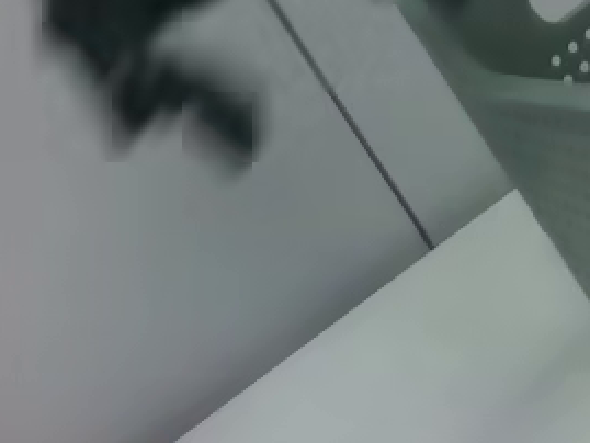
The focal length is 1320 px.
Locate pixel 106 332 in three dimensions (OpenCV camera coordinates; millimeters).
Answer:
(-111, 66, 803)

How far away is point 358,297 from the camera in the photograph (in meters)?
0.83

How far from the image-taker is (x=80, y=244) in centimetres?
79.0

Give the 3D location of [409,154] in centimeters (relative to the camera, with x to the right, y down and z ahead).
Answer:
(7.1, -4.2, 82.6)

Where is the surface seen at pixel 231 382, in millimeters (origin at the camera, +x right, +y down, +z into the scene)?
(-39, 99, 827)

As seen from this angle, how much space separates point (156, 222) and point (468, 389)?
0.25m

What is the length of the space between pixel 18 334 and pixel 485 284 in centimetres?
27.6

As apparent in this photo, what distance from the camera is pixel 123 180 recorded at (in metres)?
0.79

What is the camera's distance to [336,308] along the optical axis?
2.735 ft

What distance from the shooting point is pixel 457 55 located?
1.544 feet

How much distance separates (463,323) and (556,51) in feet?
0.58

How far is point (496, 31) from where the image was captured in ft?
1.82

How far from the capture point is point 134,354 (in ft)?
2.66

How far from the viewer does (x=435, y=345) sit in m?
0.68

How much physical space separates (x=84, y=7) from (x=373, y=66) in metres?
0.41

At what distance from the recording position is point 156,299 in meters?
0.81

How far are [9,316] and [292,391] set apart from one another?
0.17 m

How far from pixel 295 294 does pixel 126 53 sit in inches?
16.60
